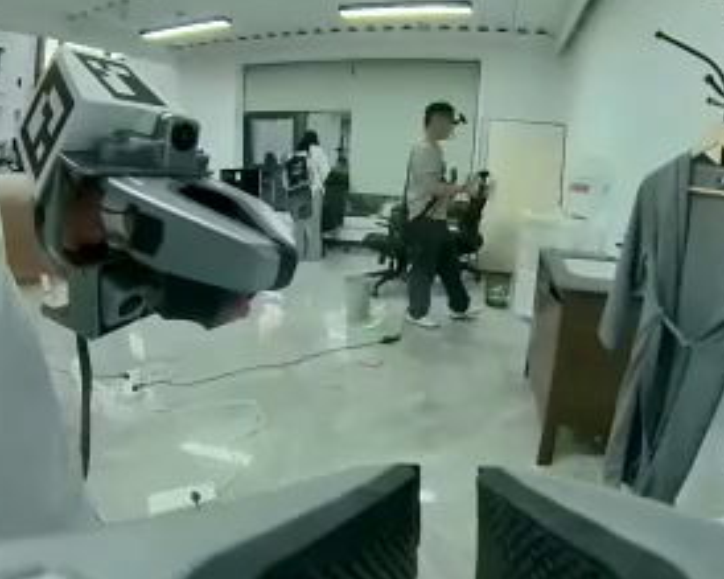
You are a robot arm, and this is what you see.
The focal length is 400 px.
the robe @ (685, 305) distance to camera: 0.71 metres
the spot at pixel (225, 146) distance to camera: 5.34 metres
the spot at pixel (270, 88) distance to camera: 5.03 metres
